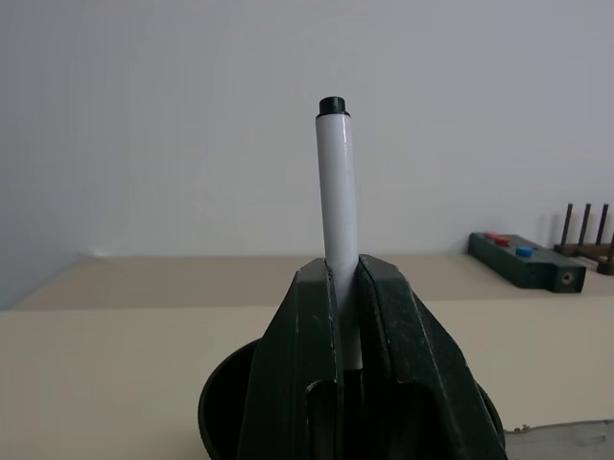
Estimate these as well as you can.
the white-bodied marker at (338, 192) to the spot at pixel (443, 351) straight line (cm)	4
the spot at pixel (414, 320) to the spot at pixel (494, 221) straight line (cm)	70
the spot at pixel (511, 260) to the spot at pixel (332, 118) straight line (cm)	56
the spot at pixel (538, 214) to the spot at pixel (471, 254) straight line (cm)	16
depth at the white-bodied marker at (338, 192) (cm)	9
